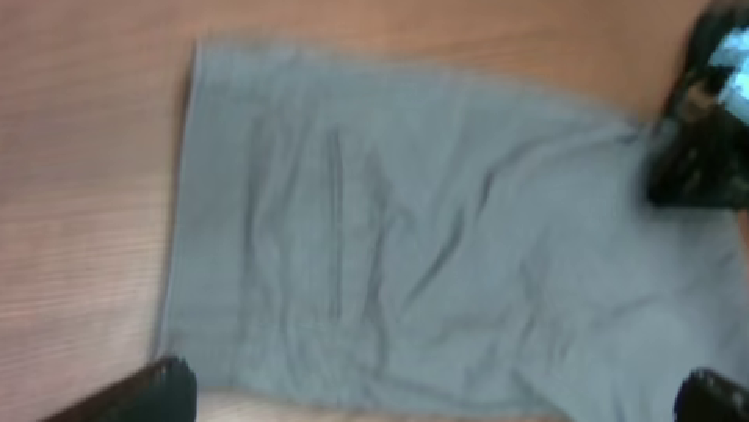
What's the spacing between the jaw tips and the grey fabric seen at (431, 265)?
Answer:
27.3 cm.
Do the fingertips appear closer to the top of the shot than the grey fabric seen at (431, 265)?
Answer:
No.
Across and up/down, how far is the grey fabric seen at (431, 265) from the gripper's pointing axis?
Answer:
Left: 0.5 cm, down: 12.9 cm.
